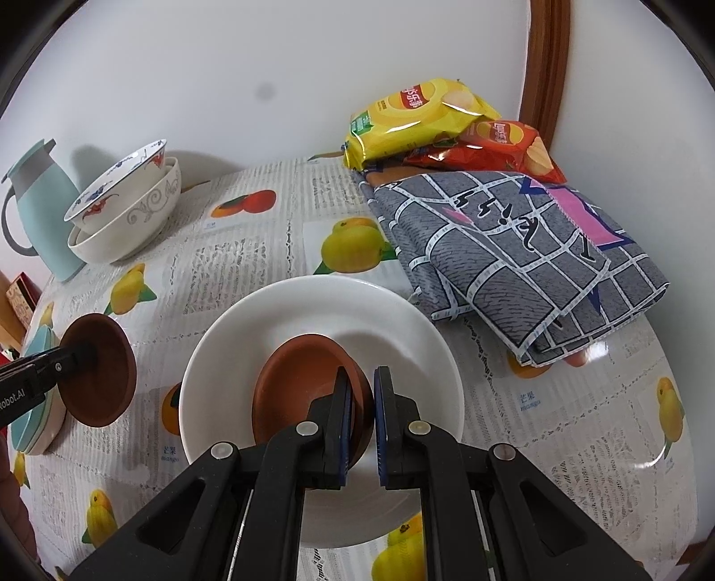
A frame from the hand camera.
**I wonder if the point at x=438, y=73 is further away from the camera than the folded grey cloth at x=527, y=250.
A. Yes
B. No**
A. Yes

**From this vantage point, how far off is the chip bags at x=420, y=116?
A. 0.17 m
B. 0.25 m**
B. 0.25 m

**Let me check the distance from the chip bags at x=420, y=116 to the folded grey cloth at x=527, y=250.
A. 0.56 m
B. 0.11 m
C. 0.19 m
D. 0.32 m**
C. 0.19 m

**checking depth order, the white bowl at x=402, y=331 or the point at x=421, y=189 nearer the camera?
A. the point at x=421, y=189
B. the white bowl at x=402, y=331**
B. the white bowl at x=402, y=331

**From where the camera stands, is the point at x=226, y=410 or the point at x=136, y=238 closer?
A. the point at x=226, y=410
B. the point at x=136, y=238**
A. the point at x=226, y=410

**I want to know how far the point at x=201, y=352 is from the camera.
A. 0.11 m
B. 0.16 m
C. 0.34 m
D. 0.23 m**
A. 0.11 m

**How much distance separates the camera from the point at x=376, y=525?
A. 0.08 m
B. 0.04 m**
A. 0.08 m

